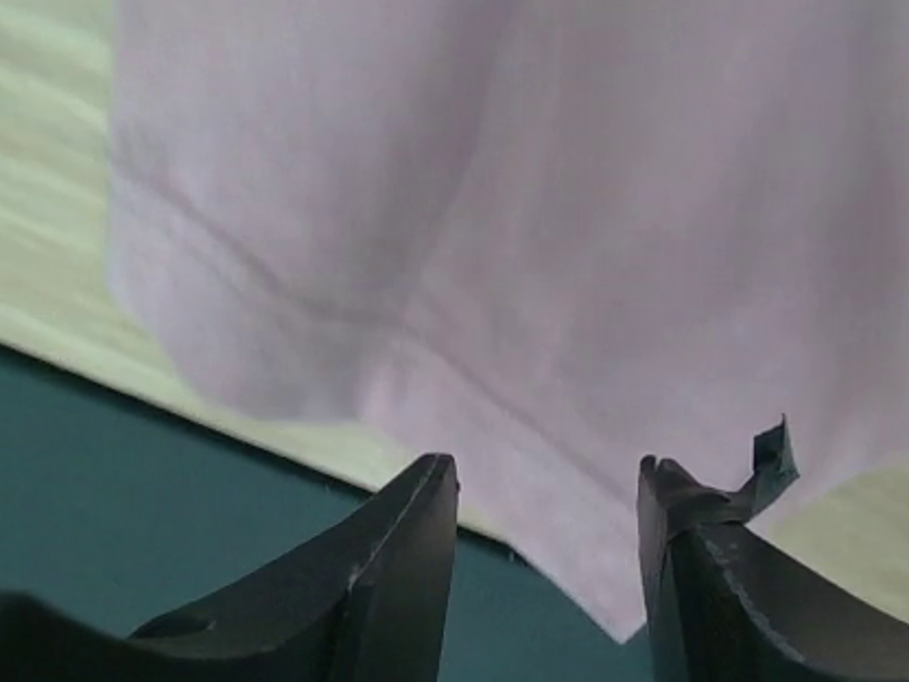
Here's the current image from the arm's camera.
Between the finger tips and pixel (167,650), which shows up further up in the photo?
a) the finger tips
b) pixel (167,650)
a)
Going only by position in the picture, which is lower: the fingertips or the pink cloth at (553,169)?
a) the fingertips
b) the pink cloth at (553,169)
a)
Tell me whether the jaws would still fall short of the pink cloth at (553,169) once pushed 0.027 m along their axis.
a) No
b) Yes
b)
